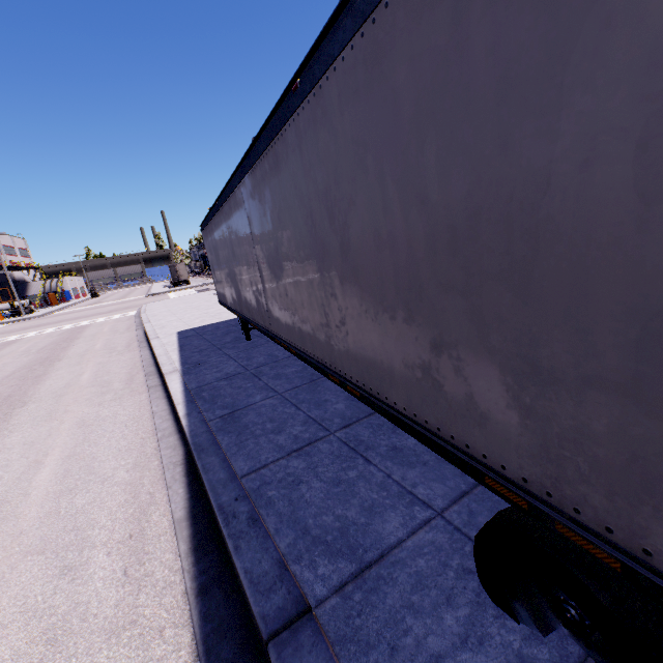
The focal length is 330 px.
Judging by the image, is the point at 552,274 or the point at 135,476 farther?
the point at 135,476

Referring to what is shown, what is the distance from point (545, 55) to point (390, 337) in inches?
65.8

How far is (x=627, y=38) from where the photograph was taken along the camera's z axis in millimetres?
939

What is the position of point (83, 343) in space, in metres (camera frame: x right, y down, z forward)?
(-11.94, 0.57, 15.95)

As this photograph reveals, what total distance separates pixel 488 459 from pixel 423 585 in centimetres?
115

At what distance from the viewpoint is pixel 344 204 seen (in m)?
2.55

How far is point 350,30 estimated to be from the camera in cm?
196

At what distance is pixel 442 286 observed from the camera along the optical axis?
183 centimetres

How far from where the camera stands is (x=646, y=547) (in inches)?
48.4

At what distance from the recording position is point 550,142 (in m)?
1.18

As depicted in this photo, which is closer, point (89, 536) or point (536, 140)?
point (536, 140)

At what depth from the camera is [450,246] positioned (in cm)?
171

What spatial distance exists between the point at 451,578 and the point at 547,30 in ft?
9.75

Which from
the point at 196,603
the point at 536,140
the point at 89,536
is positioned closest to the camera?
the point at 536,140

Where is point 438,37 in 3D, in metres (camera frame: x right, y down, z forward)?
(0.48, -1.30, 1.47)

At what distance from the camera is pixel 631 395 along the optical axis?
115 cm

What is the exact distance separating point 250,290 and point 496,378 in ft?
18.7

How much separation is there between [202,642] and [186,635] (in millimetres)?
223

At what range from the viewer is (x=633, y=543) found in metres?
1.27

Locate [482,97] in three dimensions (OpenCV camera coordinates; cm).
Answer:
(62, -96, 136)

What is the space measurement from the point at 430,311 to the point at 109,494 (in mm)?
4702

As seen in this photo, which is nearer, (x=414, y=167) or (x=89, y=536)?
(x=414, y=167)

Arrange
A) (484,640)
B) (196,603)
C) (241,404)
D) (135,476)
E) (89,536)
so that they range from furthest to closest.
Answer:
1. (241,404)
2. (135,476)
3. (89,536)
4. (196,603)
5. (484,640)
